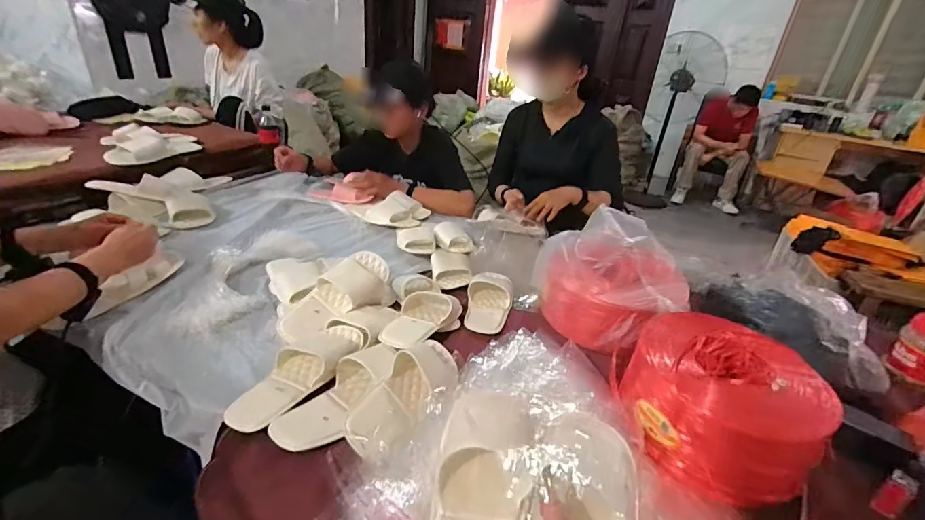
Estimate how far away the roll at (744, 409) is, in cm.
65.4
